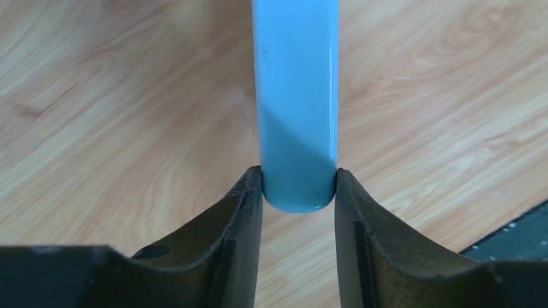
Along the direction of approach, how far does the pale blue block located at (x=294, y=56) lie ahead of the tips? Approximately 0.018 m.
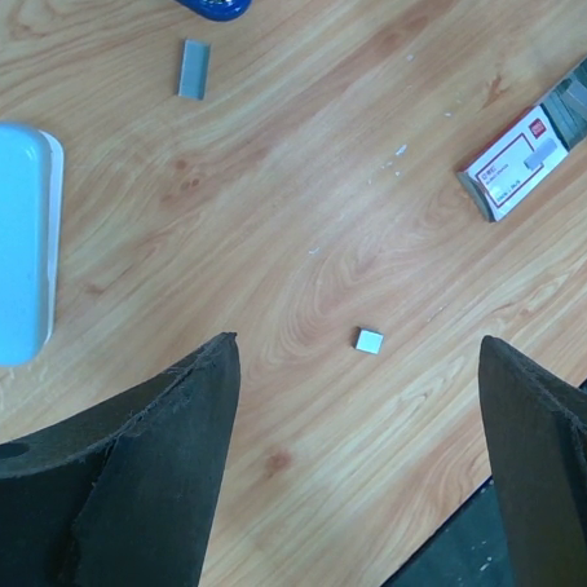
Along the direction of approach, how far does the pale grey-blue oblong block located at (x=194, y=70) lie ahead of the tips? Approximately 0.184 m.
